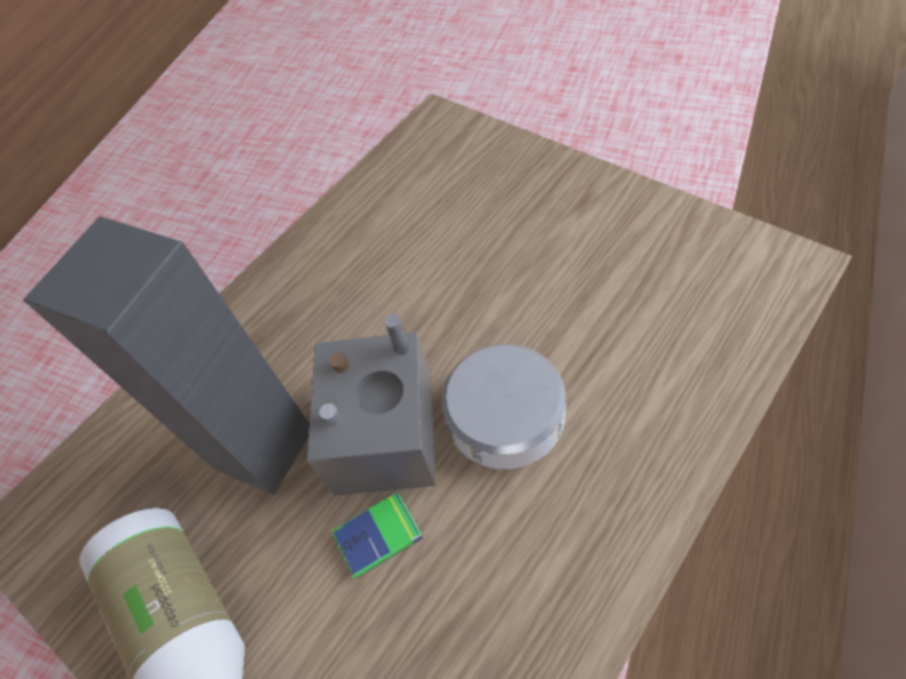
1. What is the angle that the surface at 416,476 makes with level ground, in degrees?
90
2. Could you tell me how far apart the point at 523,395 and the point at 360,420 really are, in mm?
111
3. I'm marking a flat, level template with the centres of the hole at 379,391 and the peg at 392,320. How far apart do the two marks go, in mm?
35
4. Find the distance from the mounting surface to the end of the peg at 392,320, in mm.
34
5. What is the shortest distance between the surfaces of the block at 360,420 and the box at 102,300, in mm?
18
